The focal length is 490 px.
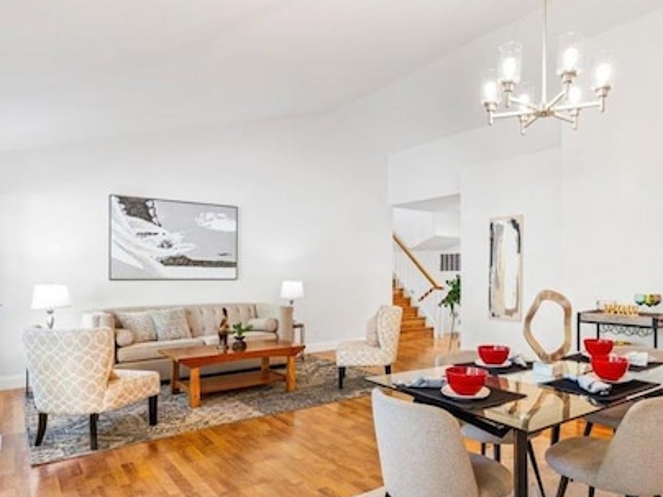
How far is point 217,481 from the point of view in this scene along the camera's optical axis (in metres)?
3.13

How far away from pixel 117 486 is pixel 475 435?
2.19 m

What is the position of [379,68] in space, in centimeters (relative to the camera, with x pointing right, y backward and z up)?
(55, -538, 193)

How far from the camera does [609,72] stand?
2569 millimetres

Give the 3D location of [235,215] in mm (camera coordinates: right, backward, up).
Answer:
(-1322, -7358, 452)

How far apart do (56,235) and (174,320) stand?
5.25 feet

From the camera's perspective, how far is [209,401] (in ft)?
16.5

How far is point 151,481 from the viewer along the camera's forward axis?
318 centimetres

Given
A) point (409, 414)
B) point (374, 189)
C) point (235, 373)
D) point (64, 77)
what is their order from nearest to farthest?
point (409, 414), point (64, 77), point (235, 373), point (374, 189)

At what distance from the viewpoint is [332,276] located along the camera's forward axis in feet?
26.7

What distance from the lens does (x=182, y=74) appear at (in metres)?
4.56

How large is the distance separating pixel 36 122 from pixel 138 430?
2.95m

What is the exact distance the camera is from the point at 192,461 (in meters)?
3.48

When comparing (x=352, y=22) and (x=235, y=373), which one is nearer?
(x=352, y=22)

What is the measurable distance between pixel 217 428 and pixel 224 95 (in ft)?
11.2

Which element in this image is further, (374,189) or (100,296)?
(374,189)

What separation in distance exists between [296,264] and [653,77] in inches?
210

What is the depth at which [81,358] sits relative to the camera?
12.2 feet

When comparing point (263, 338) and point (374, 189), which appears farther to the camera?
point (374, 189)

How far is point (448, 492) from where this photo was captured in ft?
5.56

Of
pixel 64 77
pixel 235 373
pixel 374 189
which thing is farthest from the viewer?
pixel 374 189

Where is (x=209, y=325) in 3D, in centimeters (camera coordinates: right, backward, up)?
(-154, -663, -101)

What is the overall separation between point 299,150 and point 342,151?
0.77 metres
